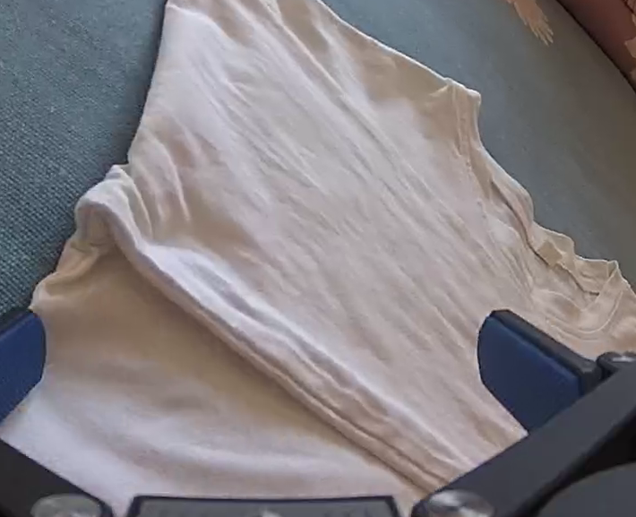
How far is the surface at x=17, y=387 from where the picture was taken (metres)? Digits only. 0.12
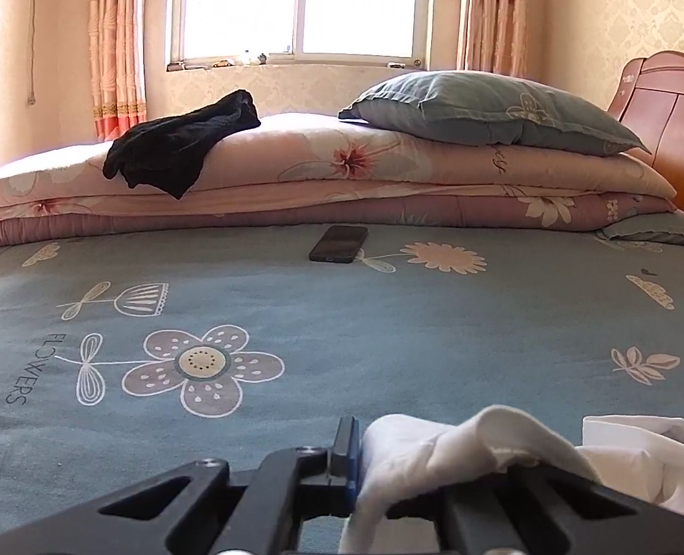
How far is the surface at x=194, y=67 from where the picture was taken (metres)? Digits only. 2.25
